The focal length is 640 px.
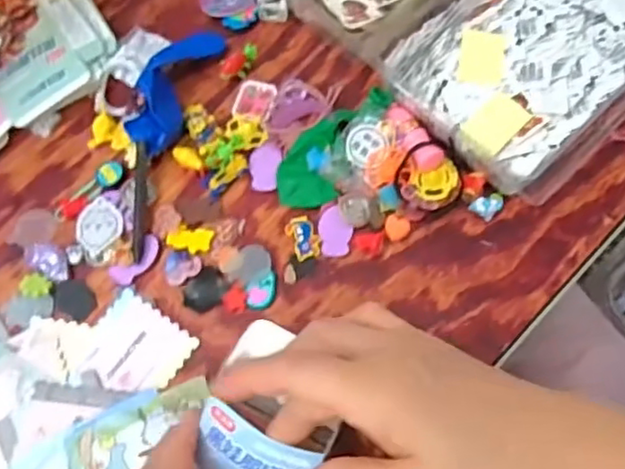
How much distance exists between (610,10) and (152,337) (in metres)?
0.392

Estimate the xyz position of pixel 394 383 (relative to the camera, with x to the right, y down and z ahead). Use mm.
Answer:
(33, 58, 250)

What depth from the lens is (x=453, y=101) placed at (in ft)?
1.404

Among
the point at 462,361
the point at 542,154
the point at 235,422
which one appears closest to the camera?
the point at 462,361

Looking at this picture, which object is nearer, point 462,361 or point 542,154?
point 462,361

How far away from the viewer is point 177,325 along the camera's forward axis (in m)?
0.432

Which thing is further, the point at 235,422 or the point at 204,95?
the point at 204,95

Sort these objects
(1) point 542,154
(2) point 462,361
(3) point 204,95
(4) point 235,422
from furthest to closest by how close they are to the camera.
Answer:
(3) point 204,95 > (1) point 542,154 > (4) point 235,422 > (2) point 462,361

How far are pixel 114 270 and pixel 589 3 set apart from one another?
38.5 centimetres

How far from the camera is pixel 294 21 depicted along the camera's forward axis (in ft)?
1.650

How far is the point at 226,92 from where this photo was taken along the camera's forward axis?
49.0cm

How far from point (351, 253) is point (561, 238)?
0.144 m

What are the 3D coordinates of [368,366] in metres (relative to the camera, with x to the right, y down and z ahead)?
(0.023, 0.053, 0.257)

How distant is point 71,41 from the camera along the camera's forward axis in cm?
50.0

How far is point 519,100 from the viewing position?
0.418 m

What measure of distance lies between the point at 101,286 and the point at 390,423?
26.8cm

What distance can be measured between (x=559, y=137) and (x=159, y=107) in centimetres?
28.0

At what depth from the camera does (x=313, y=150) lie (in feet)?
1.474

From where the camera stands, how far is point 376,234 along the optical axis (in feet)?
1.413

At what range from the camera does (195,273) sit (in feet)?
1.449

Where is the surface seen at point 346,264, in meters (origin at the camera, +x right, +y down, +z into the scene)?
(0.024, 0.020, 0.432)

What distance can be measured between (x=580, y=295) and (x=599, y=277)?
0.052 meters

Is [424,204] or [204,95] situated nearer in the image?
[424,204]
